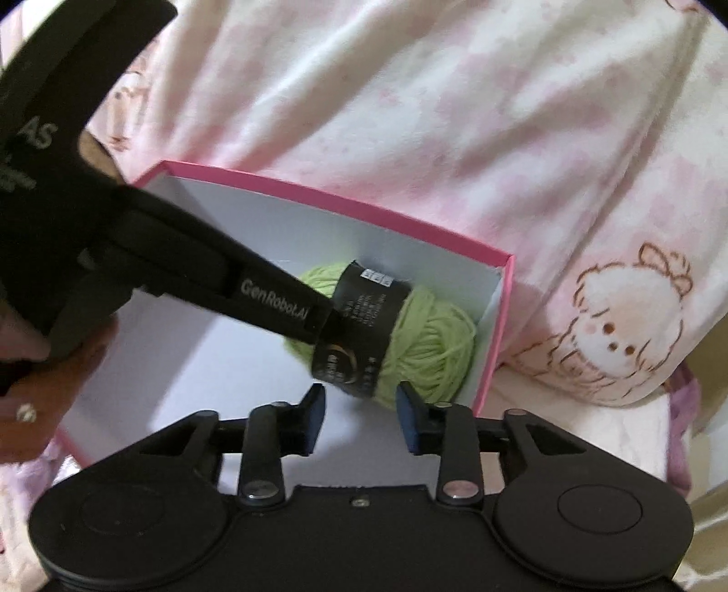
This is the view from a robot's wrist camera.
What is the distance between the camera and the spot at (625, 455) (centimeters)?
18.1 centimeters, roughly.
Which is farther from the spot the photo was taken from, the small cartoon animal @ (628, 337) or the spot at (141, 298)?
The spot at (141, 298).
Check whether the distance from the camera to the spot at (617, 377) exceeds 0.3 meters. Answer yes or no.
no
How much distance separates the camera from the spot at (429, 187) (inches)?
7.2 inches from the camera.
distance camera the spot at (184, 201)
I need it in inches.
Somewhere near 9.4 inches.
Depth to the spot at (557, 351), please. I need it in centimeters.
Roughly 19.1 centimeters.
